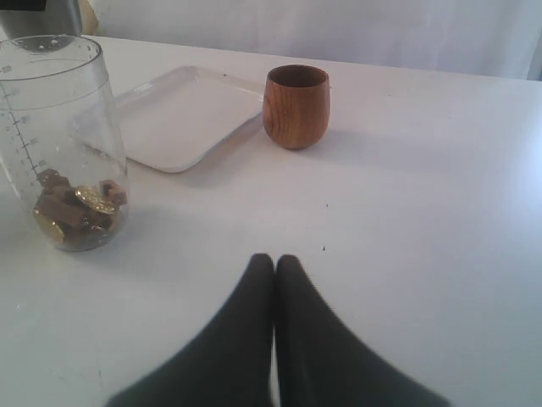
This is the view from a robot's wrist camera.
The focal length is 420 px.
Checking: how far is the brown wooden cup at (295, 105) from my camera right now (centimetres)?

About 43.4 centimetres

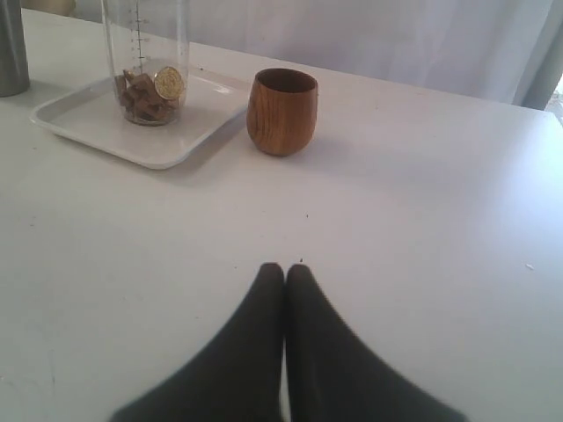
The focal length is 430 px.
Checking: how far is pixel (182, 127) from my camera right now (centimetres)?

About 49.7 centimetres

